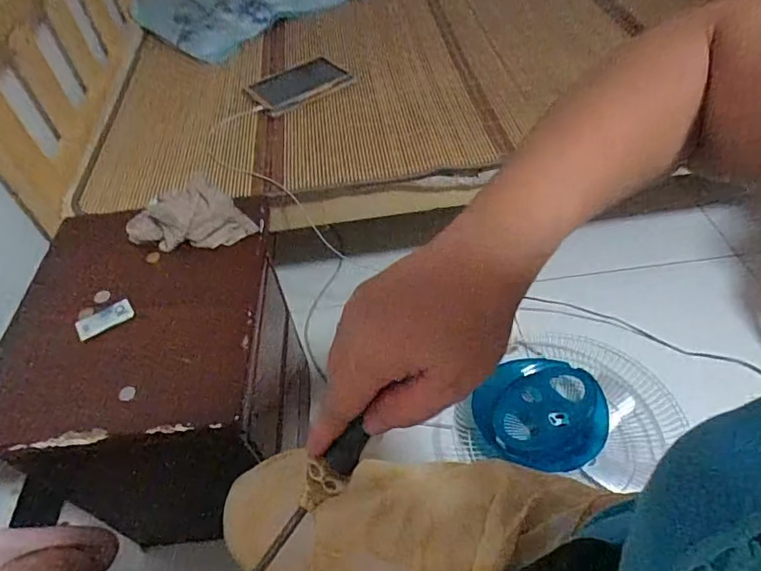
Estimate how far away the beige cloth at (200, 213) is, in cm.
72.1
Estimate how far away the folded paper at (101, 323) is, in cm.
65.1
